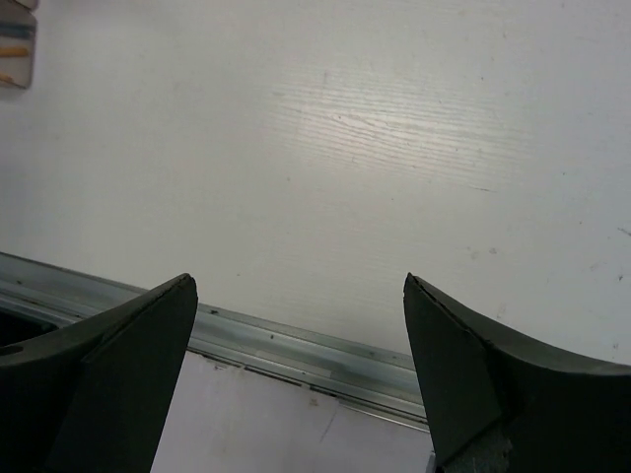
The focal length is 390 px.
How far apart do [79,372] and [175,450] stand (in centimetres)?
37.5

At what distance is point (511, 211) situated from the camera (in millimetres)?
322

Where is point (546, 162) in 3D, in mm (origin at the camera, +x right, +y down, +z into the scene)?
(190, -66, 315)

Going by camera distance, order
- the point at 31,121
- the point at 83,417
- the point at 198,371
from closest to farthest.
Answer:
the point at 83,417 < the point at 198,371 < the point at 31,121

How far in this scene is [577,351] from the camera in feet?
1.041

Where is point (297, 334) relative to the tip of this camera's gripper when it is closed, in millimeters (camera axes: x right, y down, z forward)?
(-11, 70, 215)

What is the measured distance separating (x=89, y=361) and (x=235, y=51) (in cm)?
34.8

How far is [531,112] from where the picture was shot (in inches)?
12.41

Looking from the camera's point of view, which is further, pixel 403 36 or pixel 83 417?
pixel 403 36

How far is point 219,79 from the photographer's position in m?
0.364

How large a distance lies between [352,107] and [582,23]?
0.192 meters

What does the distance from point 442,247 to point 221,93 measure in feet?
0.817

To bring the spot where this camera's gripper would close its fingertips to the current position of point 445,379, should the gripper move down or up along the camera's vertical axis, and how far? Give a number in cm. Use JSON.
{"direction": "down", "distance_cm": 2.0}

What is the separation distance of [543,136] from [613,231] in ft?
0.310

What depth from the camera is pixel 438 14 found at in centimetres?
32.5

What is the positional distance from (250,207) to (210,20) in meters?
0.182

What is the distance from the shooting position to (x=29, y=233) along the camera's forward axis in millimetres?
414

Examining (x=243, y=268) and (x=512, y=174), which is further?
(x=243, y=268)

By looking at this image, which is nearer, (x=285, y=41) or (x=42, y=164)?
(x=285, y=41)

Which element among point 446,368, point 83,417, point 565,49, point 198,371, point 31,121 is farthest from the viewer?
point 31,121

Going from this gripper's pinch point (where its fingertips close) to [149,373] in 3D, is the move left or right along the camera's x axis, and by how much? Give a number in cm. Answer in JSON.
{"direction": "left", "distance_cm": 4.0}

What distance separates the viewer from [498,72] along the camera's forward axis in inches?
12.54

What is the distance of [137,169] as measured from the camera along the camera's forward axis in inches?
15.17

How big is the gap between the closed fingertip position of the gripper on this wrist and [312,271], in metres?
0.208

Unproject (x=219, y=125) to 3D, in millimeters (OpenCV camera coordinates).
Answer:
(-92, -111, 367)

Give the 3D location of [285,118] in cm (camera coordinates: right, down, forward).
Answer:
(-2.8, -11.4, 35.4)

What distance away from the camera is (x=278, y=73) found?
1.159ft
